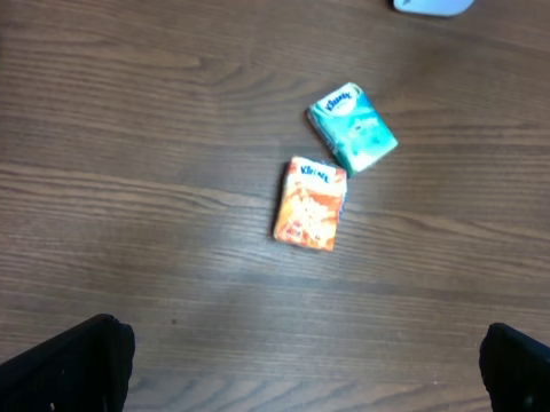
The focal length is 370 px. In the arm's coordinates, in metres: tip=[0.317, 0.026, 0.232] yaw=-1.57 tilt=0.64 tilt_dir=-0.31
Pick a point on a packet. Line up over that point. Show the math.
Packet: pixel (314, 192)
Going straight down, the gripper lands at: (241, 284)
Offset right in the image ≈ 0.057 m
Offset up in the image ≈ 0.079 m
Image right, in the arm's axes = (cos(yaw), sin(yaw)) = (cos(-1.57), sin(-1.57)) = (0.001, -1.000)
Image up, in the arm's axes = (-sin(yaw), cos(yaw)) = (1.000, 0.001)
Move = offset right × image right + offset up × image up = 0.057 × (0.001, -1.000) + 0.079 × (1.000, 0.001) = (0.079, -0.057) m
New position = tip + move = (0.317, 0.026) + (0.079, -0.057) = (0.396, -0.031) m
Length of the move = √(0.079² + (-0.057)²) = 0.097 m
Lined up already (within 0.02 m)? 0.097 ≥ 0.02, so no
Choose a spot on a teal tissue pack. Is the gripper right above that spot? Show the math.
Teal tissue pack: pixel (344, 118)
Going straight down, the gripper lands at: (241, 284)
Offset right in the image ≈ 0.085 m
Offset up in the image ≈ 0.150 m
Image right, in the arm's axes = (cos(yaw), sin(yaw)) = (cos(-1.57), sin(-1.57)) = (0.001, -1.000)
Image up, in the arm's axes = (-sin(yaw), cos(yaw)) = (1.000, 0.001)
Move = offset right × image right + offset up × image up = 0.085 × (0.001, -1.000) + 0.150 × (1.000, 0.001) = (0.150, -0.085) m
New position = tip + move = (0.317, 0.026) + (0.150, -0.085) = (0.467, -0.059) m
Length of the move = √(0.150² + (-0.085)²) = 0.172 m
Lined up (within 0.02 m)? 0.172 ≥ 0.02, so no
